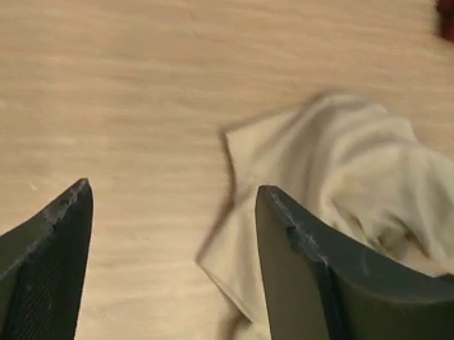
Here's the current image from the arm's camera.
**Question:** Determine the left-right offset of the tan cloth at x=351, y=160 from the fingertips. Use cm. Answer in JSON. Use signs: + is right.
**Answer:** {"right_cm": 15.0}

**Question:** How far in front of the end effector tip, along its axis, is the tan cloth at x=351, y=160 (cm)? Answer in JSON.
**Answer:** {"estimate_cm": 18.4}

